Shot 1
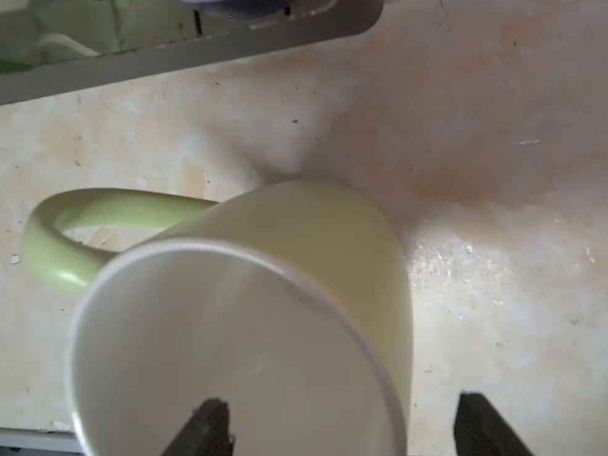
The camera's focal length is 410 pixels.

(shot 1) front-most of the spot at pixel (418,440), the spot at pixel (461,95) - The spot at pixel (461,95)
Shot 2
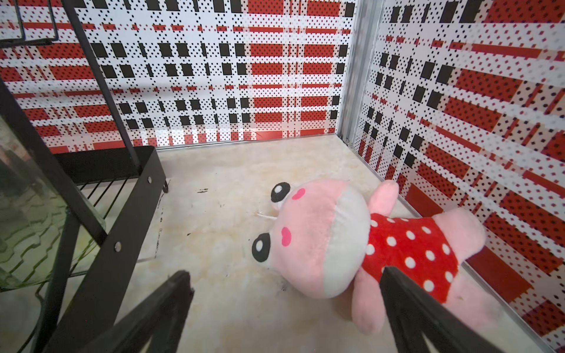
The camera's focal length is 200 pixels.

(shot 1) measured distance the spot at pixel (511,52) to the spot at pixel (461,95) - 2 centimetres
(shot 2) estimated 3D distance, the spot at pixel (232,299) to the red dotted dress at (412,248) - 18 centimetres
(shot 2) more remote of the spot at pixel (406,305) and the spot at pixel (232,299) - The spot at pixel (232,299)
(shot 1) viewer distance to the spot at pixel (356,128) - 18 centimetres
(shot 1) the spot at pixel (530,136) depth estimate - 16 centimetres
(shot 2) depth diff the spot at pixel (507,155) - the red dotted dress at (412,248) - 5 centimetres
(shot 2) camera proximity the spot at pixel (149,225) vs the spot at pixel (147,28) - The spot at pixel (149,225)
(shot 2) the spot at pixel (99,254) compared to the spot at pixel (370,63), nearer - The spot at pixel (99,254)
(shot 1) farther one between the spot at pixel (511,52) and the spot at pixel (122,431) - The spot at pixel (511,52)
